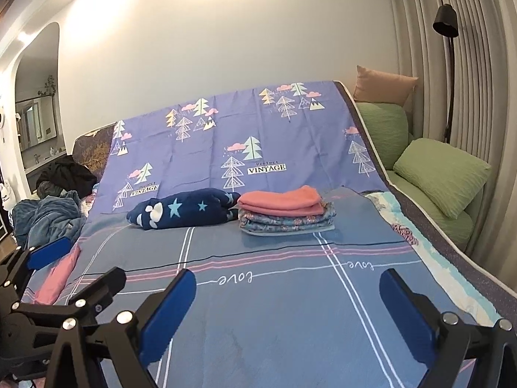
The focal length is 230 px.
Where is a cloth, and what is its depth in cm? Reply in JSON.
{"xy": [301, 201], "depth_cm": 50.9}
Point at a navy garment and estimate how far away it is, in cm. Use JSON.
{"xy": [205, 206], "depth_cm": 58.8}
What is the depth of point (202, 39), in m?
1.104
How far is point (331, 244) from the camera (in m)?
0.492
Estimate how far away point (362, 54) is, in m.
1.225
